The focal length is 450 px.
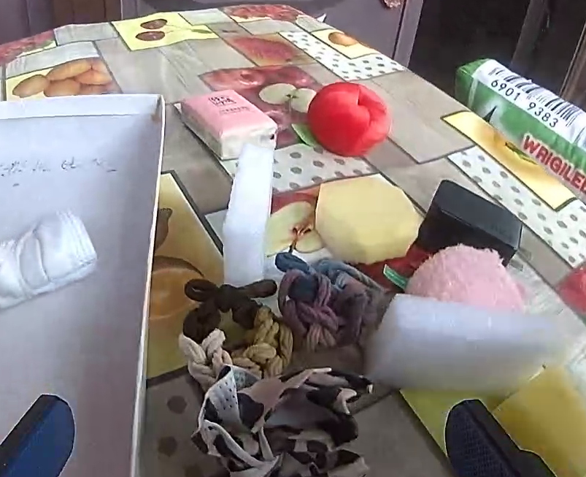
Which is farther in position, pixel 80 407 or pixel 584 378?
pixel 584 378

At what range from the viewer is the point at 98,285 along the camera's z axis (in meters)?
0.23

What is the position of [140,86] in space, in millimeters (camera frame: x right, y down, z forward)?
(-154, -160, 428)

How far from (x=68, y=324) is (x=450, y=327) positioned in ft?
0.61

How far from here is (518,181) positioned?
390 millimetres

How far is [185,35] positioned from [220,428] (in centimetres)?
53.1

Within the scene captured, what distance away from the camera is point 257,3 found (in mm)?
892

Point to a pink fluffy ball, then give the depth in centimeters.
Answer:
(465, 277), 22.5 centimeters

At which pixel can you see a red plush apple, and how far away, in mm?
(349, 117), 345 mm

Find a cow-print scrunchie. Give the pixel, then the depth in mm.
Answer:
(287, 438), 152 mm

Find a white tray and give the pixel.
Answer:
(133, 314)

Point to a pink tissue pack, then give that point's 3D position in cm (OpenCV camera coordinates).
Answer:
(228, 120), at (-4.8, -9.0, 33.4)

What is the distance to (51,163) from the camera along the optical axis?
306mm

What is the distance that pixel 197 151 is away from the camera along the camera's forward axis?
0.35 meters

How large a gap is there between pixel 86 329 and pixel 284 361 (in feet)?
0.34

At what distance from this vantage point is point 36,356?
0.628 ft

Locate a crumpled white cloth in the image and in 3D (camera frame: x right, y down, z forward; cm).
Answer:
[17,266], at (-14.0, 1.2, 19.8)

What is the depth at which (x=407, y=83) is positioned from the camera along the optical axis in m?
0.51

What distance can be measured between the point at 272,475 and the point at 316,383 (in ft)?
0.13

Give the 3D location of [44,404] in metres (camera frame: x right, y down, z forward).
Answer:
(-0.060, 0.039, 0.091)

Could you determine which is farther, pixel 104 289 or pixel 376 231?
pixel 376 231

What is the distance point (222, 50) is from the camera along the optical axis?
0.51 m

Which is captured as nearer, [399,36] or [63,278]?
[63,278]
